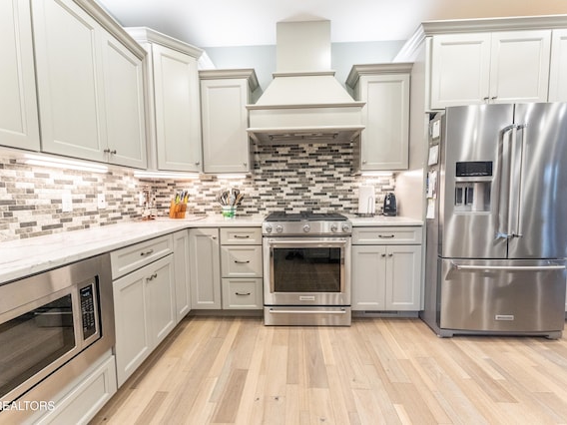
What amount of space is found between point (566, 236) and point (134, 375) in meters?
3.21

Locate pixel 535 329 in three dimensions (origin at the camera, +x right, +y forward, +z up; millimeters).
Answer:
(1944, 1997, -904)

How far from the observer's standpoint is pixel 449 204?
1.99 m

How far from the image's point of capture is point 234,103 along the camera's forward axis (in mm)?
2637

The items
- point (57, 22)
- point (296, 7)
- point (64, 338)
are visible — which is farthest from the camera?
point (296, 7)

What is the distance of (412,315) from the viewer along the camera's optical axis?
8.02 feet

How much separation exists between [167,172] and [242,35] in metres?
1.64

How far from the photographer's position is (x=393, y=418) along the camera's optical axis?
1.33 meters

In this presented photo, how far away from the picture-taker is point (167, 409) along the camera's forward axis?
1.42 meters

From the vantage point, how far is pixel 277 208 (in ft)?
9.82

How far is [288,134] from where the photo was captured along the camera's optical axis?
276 cm

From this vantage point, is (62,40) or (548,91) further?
(548,91)

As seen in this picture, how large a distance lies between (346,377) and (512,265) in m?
1.52

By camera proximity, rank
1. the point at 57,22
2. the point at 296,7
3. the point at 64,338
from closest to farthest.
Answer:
the point at 64,338 → the point at 57,22 → the point at 296,7

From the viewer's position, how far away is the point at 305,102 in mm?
2410

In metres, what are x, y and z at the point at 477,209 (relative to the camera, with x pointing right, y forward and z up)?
(1.50, 2.00, 0.03)

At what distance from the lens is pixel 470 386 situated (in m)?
1.54

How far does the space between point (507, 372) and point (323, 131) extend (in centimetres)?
222

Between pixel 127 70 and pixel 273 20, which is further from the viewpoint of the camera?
pixel 273 20

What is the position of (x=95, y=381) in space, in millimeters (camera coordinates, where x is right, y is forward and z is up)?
(-916, 1278, -824)

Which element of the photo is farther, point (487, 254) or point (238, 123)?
point (238, 123)

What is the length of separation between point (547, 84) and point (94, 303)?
351 cm

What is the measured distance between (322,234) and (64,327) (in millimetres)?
1733
